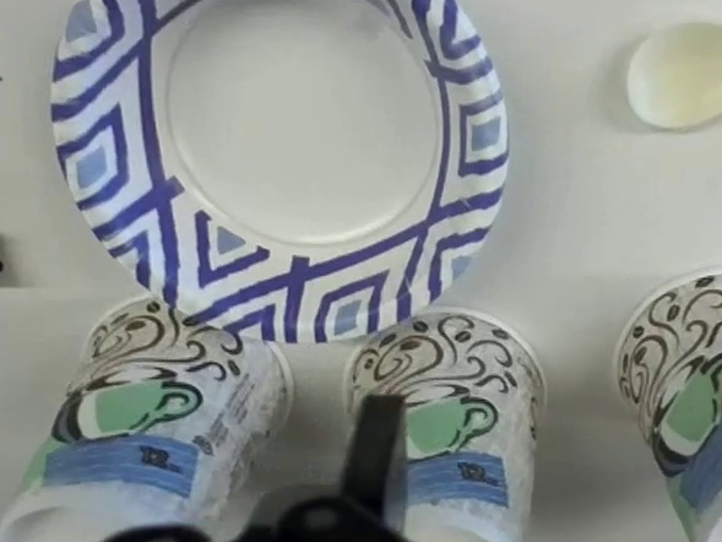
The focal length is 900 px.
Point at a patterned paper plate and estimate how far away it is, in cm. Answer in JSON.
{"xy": [223, 236], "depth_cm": 34.2}
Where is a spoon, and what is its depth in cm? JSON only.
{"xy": [703, 64], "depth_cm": 31.3}
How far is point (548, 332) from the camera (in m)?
0.377
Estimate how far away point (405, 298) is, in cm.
32.7
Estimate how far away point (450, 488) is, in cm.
28.9
